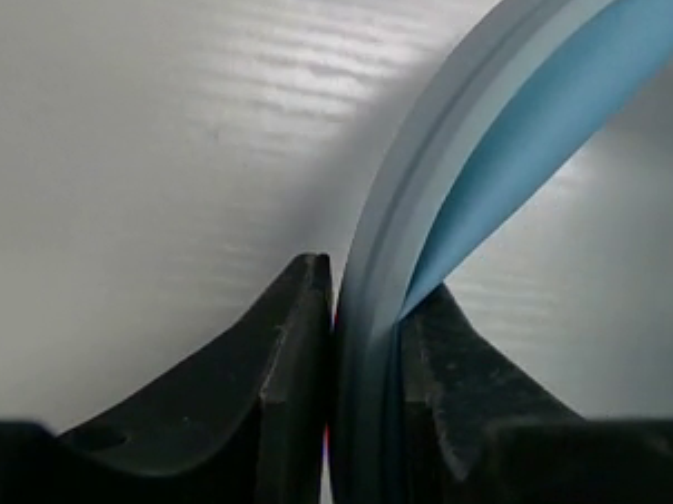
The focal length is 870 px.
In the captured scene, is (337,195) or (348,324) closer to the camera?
(348,324)

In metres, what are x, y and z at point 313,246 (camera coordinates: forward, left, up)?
(0.180, 0.005, 0.001)

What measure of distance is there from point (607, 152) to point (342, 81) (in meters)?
0.06

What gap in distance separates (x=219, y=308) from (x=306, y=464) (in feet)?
0.23

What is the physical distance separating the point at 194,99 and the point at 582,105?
0.283ft

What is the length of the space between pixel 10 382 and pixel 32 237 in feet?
0.09

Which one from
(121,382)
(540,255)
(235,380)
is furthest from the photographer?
(540,255)

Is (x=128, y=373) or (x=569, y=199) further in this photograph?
(x=569, y=199)

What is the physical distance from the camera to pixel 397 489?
0.12 m

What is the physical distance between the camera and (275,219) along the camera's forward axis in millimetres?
178

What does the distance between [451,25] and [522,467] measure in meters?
0.17

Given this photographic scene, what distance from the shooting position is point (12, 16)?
16.7cm

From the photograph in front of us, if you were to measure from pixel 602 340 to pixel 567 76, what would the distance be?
0.10 metres

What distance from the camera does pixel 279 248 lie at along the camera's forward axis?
7.01 inches

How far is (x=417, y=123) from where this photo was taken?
119 mm

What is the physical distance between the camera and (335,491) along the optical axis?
0.410ft

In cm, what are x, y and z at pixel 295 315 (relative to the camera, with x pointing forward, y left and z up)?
(11.4, 0.5, -0.8)

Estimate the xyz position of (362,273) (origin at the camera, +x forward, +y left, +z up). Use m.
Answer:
(0.118, -0.004, -0.003)

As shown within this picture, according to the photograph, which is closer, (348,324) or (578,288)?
(348,324)

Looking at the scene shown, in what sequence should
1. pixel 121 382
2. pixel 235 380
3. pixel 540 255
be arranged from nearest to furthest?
1. pixel 235 380
2. pixel 121 382
3. pixel 540 255

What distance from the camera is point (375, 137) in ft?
0.60

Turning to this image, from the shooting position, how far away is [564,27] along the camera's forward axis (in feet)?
0.36

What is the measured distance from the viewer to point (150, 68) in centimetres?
17.3
